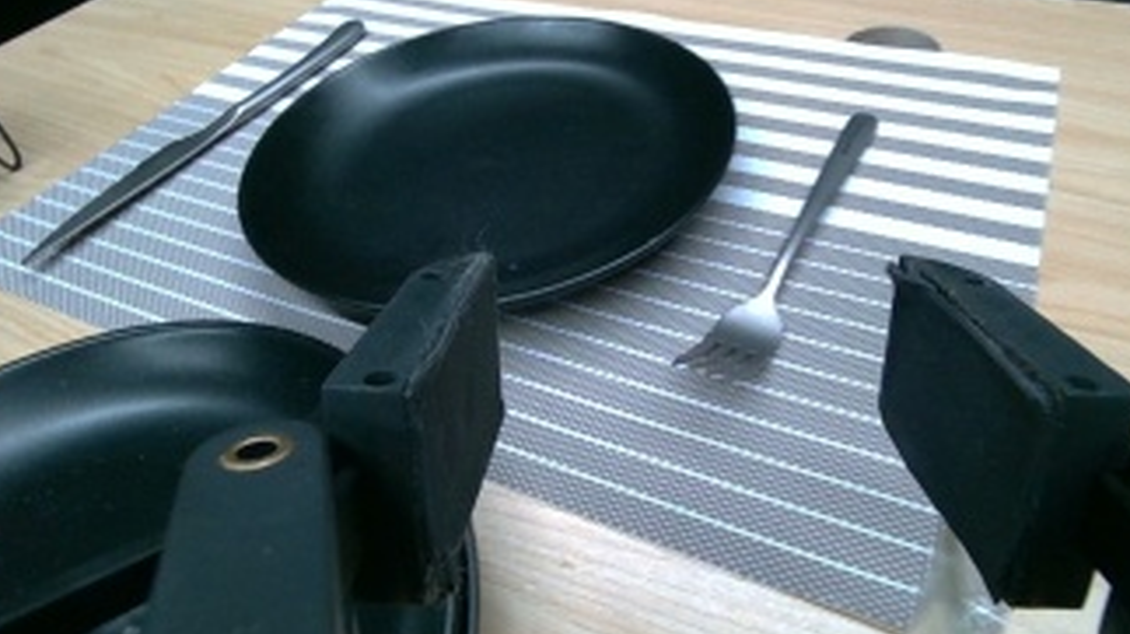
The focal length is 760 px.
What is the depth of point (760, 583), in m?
0.208
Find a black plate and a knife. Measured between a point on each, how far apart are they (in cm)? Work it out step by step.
Black plate: pixel (523, 138), depth ≈ 35.4 cm
Knife: pixel (152, 173), depth ≈ 36.8 cm
Gap across the image ≈ 18.4 cm
Depth gap = 36.8 - 35.4 = 1.4 cm
Straight-line distance = √(gap across the image² + depth gap²) = √(18.4² + 1.4²) = 18.5 cm
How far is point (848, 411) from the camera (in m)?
0.244
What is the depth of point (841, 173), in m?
0.322
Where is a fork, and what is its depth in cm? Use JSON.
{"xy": [732, 352], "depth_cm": 26.4}
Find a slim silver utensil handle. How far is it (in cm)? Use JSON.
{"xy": [858, 134], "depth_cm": 34.2}
